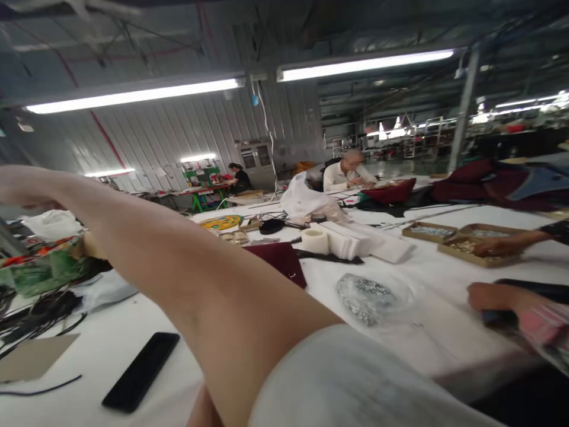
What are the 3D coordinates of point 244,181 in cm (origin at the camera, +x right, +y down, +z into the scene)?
(-92.0, -95.0, 407.5)

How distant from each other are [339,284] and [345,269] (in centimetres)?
10.8

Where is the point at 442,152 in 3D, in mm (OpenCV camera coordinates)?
(5425, -2808, 7407)

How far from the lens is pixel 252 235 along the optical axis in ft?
3.442

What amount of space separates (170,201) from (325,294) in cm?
524.4

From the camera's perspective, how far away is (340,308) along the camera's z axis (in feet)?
1.748

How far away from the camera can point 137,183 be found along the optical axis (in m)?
4.462

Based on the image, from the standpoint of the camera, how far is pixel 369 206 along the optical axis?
1.308 meters

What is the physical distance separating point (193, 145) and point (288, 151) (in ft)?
7.674

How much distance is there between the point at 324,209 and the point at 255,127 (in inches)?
167.12

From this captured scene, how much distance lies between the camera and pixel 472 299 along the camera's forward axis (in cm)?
52.5

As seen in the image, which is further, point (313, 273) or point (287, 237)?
point (287, 237)

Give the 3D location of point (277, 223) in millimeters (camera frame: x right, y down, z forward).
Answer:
(-47, 83, 1133)

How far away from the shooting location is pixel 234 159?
4324 millimetres

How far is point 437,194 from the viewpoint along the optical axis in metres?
1.339

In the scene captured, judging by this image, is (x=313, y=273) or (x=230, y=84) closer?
(x=313, y=273)

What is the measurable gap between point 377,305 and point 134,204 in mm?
612

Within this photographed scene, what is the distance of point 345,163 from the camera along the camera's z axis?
5.880ft

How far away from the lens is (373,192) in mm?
1313

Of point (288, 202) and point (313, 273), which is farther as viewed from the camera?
point (288, 202)

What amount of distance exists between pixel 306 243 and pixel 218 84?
130.2 cm
